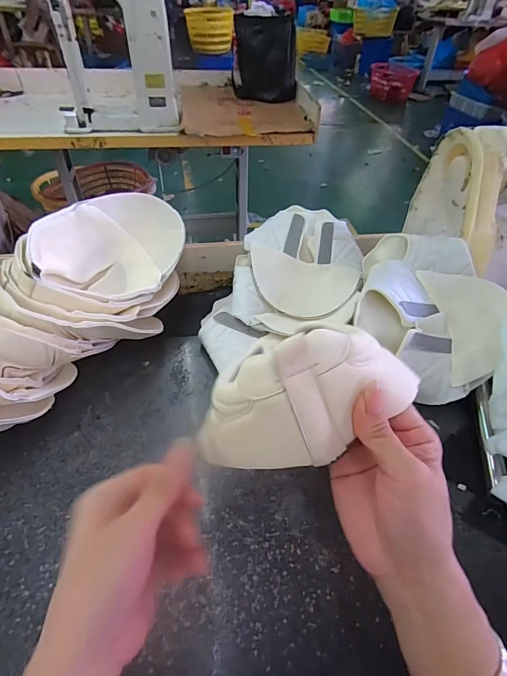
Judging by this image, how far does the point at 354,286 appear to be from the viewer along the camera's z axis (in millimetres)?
534

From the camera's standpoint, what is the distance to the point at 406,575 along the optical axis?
0.219 m

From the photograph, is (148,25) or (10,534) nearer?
(10,534)

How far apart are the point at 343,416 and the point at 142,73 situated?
4.429 feet

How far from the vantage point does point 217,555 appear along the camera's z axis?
348mm

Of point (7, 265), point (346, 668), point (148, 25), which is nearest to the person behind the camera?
point (346, 668)

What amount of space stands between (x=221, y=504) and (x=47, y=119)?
1484mm

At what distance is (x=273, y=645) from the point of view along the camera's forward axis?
11.97 inches

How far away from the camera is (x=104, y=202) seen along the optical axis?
0.521 meters

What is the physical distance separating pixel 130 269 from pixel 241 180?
130.1 cm

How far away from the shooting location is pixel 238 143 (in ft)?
4.279

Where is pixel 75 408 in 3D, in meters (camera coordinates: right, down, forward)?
(-0.211, 0.084, 0.449)

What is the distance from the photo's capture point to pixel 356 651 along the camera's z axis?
0.304 metres

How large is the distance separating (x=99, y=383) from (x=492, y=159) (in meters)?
0.570

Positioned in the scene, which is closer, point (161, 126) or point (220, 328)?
point (220, 328)

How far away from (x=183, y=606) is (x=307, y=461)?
19.5 cm

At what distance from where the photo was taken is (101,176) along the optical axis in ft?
7.000

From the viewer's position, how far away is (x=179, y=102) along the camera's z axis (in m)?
1.409

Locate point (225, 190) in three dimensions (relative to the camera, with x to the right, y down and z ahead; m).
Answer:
(-0.188, -0.990, 2.538)

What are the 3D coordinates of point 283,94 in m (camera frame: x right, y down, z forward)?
(0.120, -0.961, 1.493)

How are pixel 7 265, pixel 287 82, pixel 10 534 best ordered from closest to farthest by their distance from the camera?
pixel 10 534 < pixel 7 265 < pixel 287 82

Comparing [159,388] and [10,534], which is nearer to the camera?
[10,534]

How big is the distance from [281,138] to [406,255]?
3.271ft
